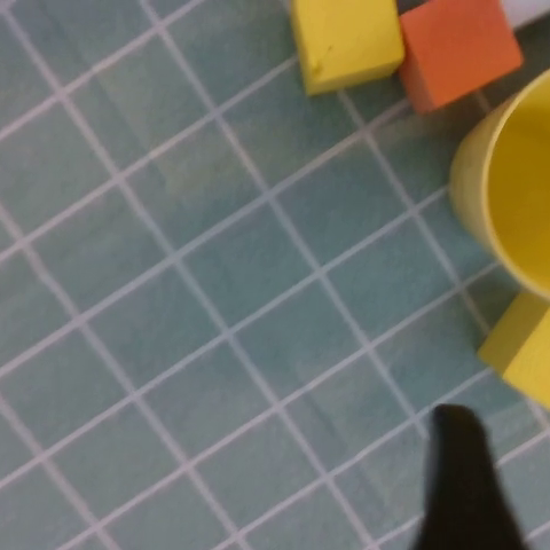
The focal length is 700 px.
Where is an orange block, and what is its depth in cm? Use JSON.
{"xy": [462, 46], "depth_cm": 27.4}
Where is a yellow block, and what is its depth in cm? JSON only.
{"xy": [545, 354], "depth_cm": 29.1}
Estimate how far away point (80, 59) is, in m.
0.307
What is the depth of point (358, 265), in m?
0.320
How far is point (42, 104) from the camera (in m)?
0.309
